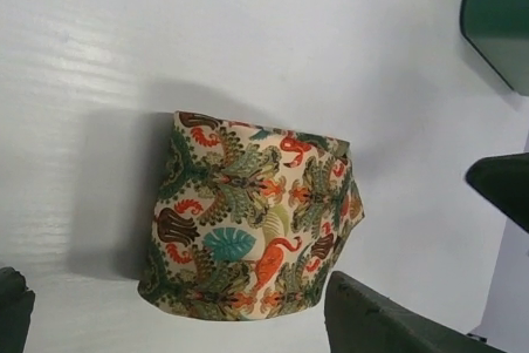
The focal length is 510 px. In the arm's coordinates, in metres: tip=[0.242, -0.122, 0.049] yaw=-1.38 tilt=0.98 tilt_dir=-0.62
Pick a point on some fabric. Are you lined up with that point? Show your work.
Fabric: at (258, 215)
Going straight down, the gripper lands at: (85, 244)
Offset right in the picture ≈ 0.036 m
Offset up in the picture ≈ 0.012 m
Picture right, in the arm's axes = (cos(yaw), sin(yaw)) = (cos(-1.38), sin(-1.38)) = (0.190, -0.982)
Picture up, in the arm's axes = (-sin(yaw), cos(yaw)) = (0.982, 0.190)
Move = offset right × picture right + offset up × picture up = 0.036 × (0.190, -0.982) + 0.012 × (0.982, 0.190) = (0.019, -0.033) m
Target = tip + move = (0.242, -0.122) + (0.019, -0.033) = (0.261, -0.155) m
Distance to move = √(0.019² + (-0.033)²) = 0.038 m
Lined up (within 0.02 m)? 0.038 ≥ 0.02, so no
